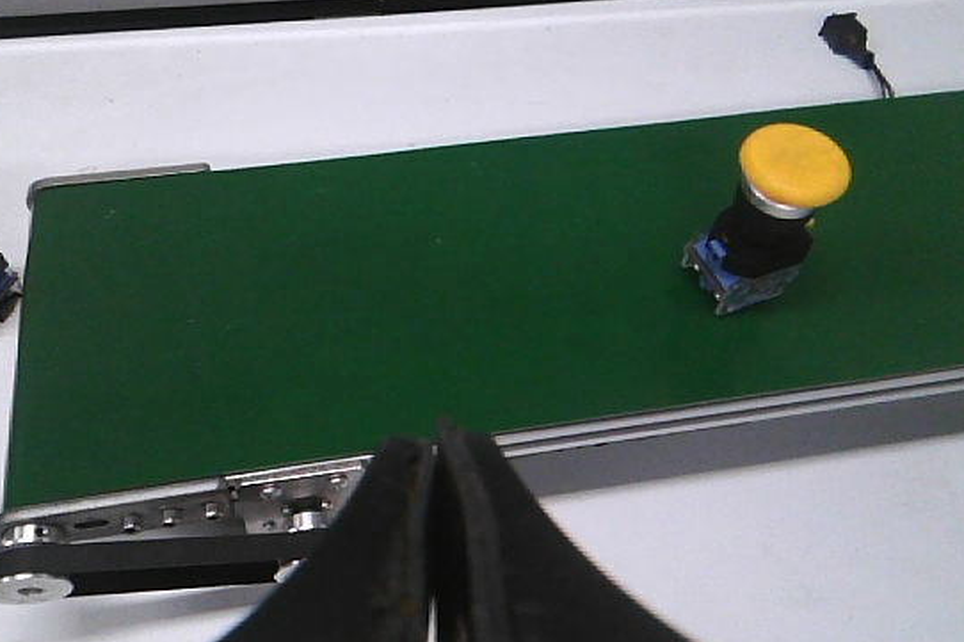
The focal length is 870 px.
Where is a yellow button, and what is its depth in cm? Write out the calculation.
Location: (797, 168)
Edges: (742, 165), (849, 165)
Span in pixels = 849 − 742 = 107 px
Physical span ≈ 3.6 cm
Distance = focal length × physical span / span in pixels = 870 × 3.6 / 107 = 29.3 cm
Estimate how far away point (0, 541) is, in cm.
30.0
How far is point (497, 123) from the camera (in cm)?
51.7
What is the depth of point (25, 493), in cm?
30.8
